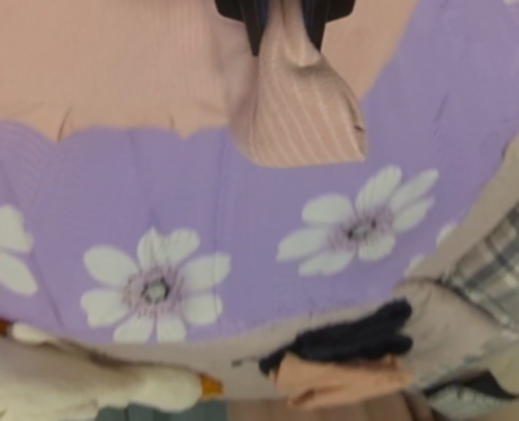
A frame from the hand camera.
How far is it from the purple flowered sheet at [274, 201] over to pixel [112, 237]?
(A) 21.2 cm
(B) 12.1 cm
(A)
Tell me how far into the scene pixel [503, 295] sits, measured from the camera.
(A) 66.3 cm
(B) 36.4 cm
(A)
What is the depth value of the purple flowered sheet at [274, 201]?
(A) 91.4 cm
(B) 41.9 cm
(B)
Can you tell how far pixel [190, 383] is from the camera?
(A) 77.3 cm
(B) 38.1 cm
(A)
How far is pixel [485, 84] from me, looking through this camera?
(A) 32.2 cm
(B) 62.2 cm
(A)
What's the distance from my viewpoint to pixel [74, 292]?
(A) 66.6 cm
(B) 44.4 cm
(B)
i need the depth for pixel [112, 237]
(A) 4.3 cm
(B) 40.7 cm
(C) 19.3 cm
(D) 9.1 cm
(B)
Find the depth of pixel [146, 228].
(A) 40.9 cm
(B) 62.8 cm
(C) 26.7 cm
(A)
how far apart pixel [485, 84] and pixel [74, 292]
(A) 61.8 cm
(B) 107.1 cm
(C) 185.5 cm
(A)
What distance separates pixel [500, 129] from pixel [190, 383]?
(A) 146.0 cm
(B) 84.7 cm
(B)
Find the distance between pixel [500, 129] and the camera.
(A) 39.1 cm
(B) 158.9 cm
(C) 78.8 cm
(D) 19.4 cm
(A)
